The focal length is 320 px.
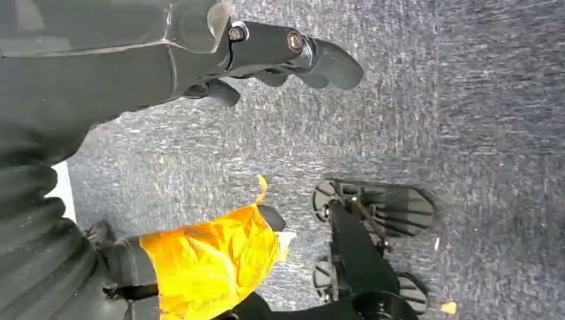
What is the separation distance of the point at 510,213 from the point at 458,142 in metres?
0.146

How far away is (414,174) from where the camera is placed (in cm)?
60.1

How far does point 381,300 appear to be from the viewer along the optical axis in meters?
0.293

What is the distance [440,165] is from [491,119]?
0.362 ft

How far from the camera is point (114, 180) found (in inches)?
43.57

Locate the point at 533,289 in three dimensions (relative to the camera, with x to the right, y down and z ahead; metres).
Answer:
(0.429, 0.222, 0.537)

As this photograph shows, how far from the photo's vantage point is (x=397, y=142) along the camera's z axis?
0.606m

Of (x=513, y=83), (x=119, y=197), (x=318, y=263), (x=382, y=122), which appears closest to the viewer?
(x=513, y=83)

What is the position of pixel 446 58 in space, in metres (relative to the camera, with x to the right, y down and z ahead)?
(0.279, -0.173, 0.541)

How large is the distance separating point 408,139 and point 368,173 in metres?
0.103

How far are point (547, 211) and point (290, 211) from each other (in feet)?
1.579

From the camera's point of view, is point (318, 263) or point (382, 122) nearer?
point (382, 122)

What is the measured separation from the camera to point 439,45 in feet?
1.783

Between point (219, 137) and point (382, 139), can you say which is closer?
point (382, 139)

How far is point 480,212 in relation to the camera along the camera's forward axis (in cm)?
55.6

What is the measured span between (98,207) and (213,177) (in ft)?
2.016

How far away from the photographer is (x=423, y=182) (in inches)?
23.41

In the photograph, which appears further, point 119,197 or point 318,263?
point 119,197

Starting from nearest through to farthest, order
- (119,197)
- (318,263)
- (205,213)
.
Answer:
1. (318,263)
2. (205,213)
3. (119,197)

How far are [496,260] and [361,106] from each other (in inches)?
14.45

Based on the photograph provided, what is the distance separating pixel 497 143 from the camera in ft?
1.724

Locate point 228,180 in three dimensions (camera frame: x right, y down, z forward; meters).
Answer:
(-0.143, 0.053, 0.839)

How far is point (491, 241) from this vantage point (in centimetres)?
55.5
